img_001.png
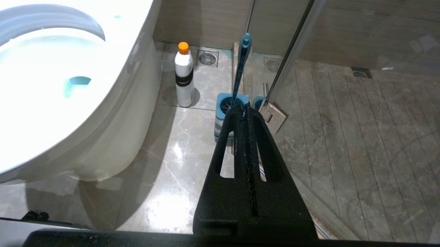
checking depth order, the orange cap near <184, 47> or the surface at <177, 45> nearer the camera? The orange cap near <184, 47>.
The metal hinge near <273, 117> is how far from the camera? About 537 mm.
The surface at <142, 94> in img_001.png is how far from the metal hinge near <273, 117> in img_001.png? About 446 mm.
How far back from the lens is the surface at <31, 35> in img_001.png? About 548 mm.
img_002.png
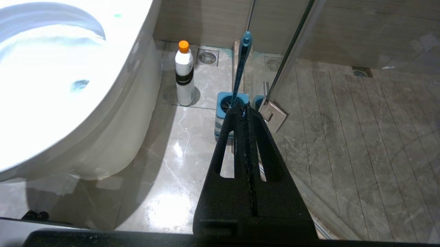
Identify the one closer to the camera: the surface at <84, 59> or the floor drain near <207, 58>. The surface at <84, 59>.
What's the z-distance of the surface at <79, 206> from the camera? About 661 mm.
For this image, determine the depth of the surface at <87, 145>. About 440 mm.
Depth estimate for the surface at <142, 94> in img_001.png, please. About 739 mm.
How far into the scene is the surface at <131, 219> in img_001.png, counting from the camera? About 661 mm.
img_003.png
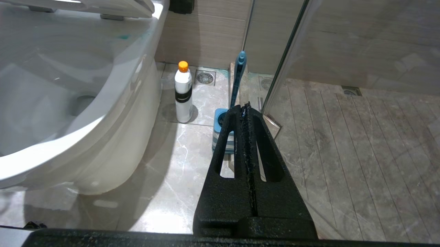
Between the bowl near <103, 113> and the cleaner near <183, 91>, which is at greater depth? The cleaner.
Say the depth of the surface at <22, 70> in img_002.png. About 538 mm.
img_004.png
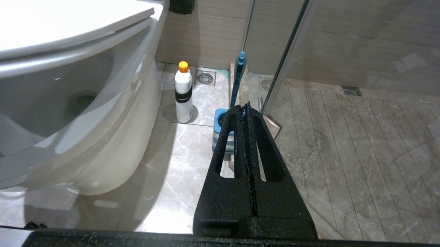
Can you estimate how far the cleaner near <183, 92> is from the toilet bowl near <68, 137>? About 430 mm.
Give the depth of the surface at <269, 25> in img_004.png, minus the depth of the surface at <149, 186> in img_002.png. 181 mm.
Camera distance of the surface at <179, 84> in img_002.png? About 761 mm.
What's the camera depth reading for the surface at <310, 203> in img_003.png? About 732 mm.
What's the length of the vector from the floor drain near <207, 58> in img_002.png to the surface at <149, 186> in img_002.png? About 608 mm.
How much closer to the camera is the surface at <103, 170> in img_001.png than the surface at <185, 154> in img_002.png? 135 mm.
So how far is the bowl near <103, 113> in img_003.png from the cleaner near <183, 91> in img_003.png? About 366 mm.
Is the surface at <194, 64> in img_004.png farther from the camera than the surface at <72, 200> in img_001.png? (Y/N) Y.
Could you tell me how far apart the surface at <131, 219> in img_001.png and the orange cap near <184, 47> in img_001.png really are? About 541 mm.
